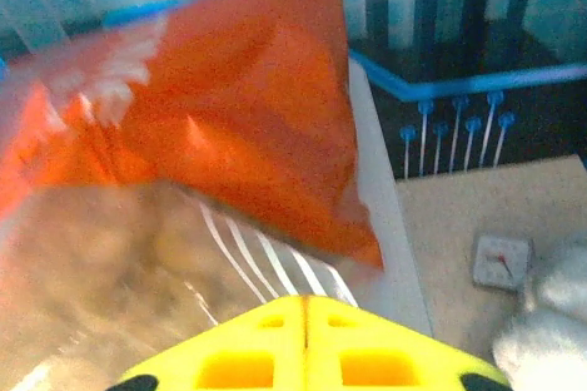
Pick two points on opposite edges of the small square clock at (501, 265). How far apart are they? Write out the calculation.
Actual span ≈ 5.5 cm
Edges: (498, 287), (505, 237)
Span in pixels = sqrt((505 - 498)^2 + (287 - 237)^2) = 50 px
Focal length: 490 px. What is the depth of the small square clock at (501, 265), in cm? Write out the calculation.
Depth = focal length * actual span / span in pixels = 490 * 5.5 / 50 = 53.9 cm
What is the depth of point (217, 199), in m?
0.148
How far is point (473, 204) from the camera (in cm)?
57.9
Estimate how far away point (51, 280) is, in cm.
13.2
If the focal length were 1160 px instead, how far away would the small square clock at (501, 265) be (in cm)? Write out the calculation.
Depth = focal length * actual span / span in pixels = 1160 * 5.5 / 50 = 127.6 cm
